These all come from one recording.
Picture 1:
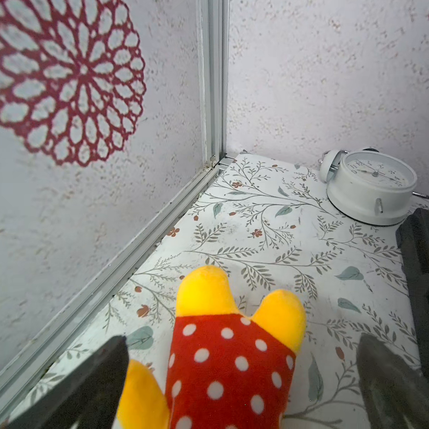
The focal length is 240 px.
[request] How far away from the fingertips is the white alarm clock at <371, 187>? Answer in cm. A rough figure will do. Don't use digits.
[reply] twenty-nine centimetres
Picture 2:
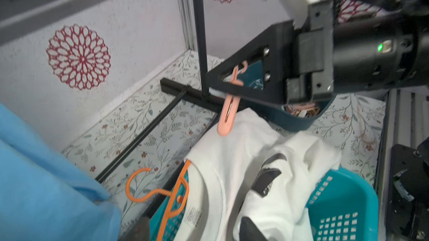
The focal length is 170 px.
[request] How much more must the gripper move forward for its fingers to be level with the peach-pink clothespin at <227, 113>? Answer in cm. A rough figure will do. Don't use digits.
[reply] twelve centimetres
